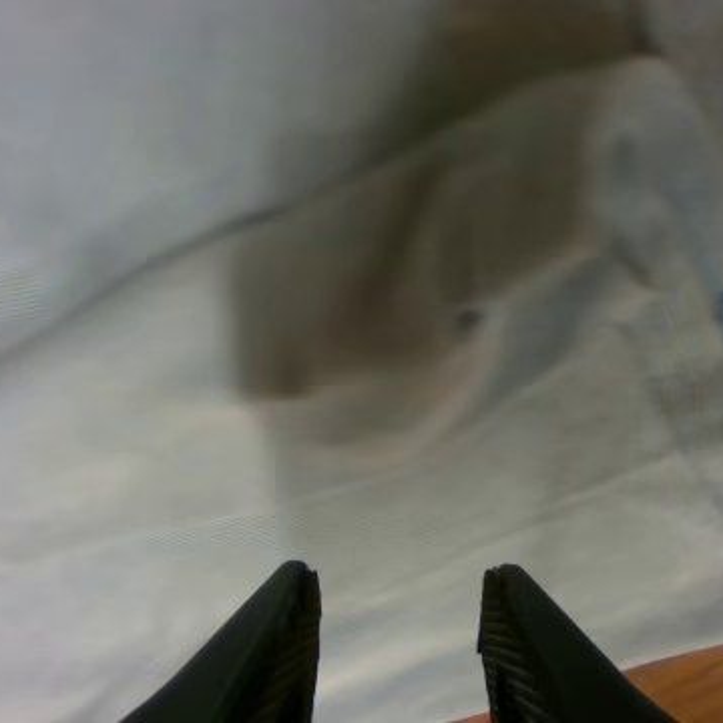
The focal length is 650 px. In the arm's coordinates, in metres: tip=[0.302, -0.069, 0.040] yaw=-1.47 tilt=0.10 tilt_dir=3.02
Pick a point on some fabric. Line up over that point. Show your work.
Fabric: at (472, 368)
Going straight down, the gripper lands at: (403, 406)
Error right in the picture ~ 0.014 m
Error up in the picture ~ 0.010 m
Picture right, in the arm's axes = (cos(yaw), sin(yaw)) = (cos(-1.47), sin(-1.47)) = (0.101, -0.995)
Picture up, in the arm's axes = (-sin(yaw), cos(yaw)) = (0.995, 0.101)
Move = error right * picture right + error up * picture up = 0.014 * (0.101, -0.995) + 0.010 * (0.995, 0.101) = (0.011, -0.013) m
Target = tip + move = (0.302, -0.069) + (0.011, -0.013) = (0.313, -0.082) m
Distance to move = sqrt(0.011**2 + (-0.013)**2) = 0.017 m
Lined up already (within 0.02 m)? 0.017 < 0.02, so yes
